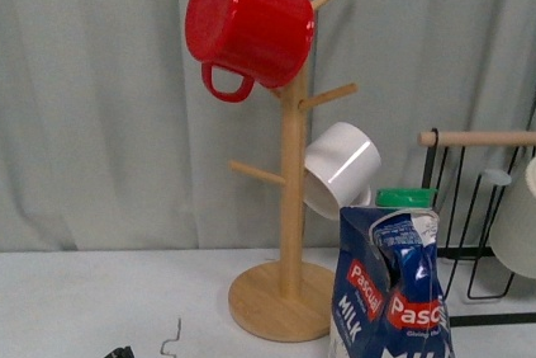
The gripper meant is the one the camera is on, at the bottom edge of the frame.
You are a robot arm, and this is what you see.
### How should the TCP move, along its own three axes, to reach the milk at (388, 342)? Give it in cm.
The gripper should go 4.6 centimeters right, 11.4 centimeters down and 13.6 centimeters forward.

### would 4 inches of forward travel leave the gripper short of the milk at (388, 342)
yes

